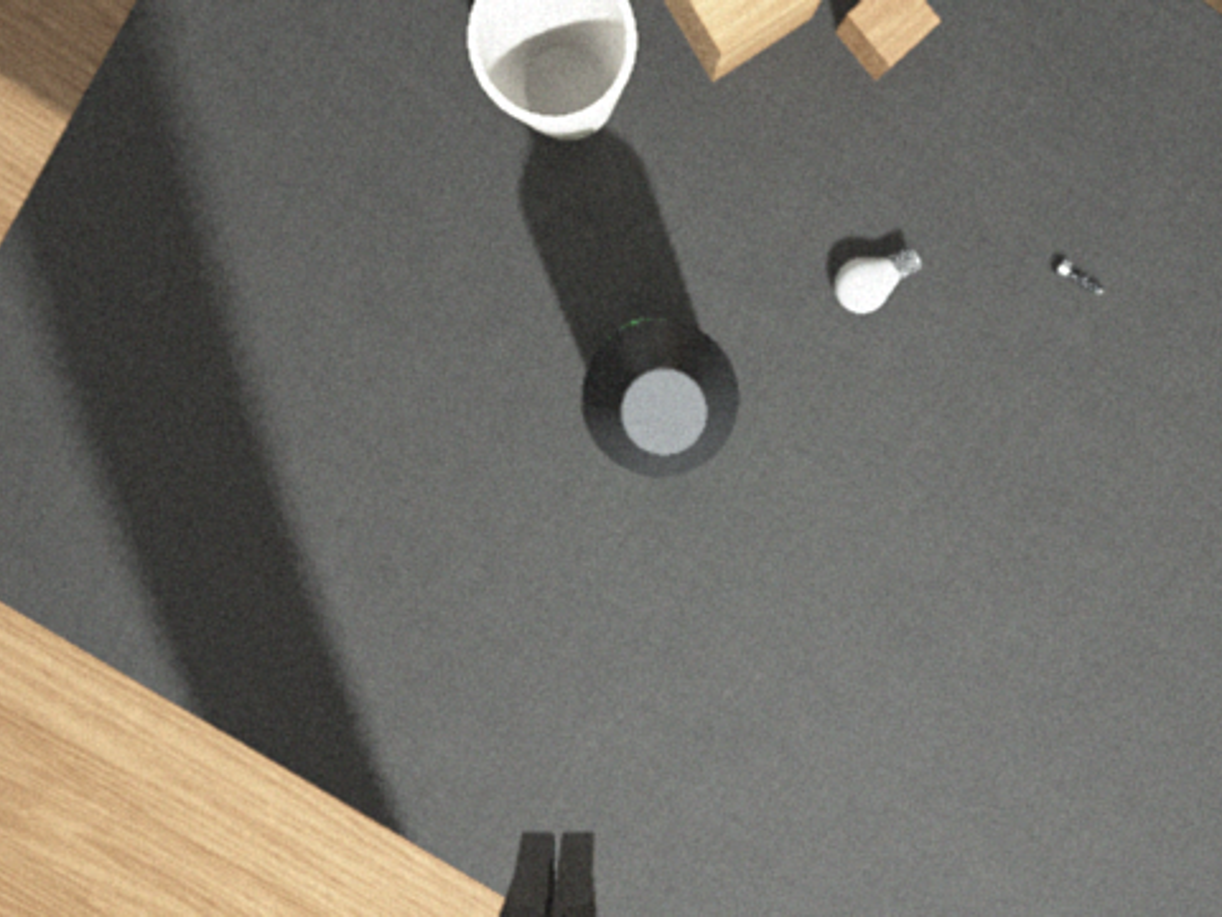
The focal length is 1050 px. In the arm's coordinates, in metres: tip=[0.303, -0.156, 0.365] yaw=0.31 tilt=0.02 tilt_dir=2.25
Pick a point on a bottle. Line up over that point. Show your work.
Bottle: pixel (660, 398)
Going straight down, the gripper lands at: (614, 468)
Gap right in the image ≈ 0.020 m
Gap up in the image ≈ 0.055 m
Image right, in the arm's axes = (cos(yaw), sin(yaw)) = (cos(0.31), sin(0.31)) = (0.952, 0.305)
Image up, in the arm's axes = (-sin(yaw), cos(yaw)) = (-0.305, 0.952)
Move = gap right × image right + gap up × image up = 0.020 × (0.952, 0.305) + 0.055 × (-0.305, 0.952) = (0.002, 0.058) m
New position = tip + move = (0.303, -0.156) + (0.002, 0.058) = (0.305, -0.098) m
Distance to move = √(0.002² + 0.058²) = 0.058 m
Lined up to begin with (within 0.02 m)? 0.058 ≥ 0.02, so no
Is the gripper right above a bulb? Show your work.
Bulb: pixel (871, 278)
Going straight down, the gripper lands at: (614, 468)
Gap right in the image ≈ 0.132 m
Gap up in the image ≈ 0.104 m
Image right, in the arm's axes = (cos(yaw), sin(yaw)) = (cos(0.31), sin(0.31)) = (0.952, 0.305)
Image up, in the arm's axes = (-sin(yaw), cos(yaw)) = (-0.305, 0.952)
Move = gap right × image right + gap up × image up = 0.132 × (0.952, 0.305) + 0.104 × (-0.305, 0.952) = (0.094, 0.139) m
New position = tip + move = (0.303, -0.156) + (0.094, 0.139) = (0.397, -0.017) m
Distance to move = √(0.094² + 0.139²) = 0.168 m
Lined up (within 0.02 m)? 0.168 ≥ 0.02, so no
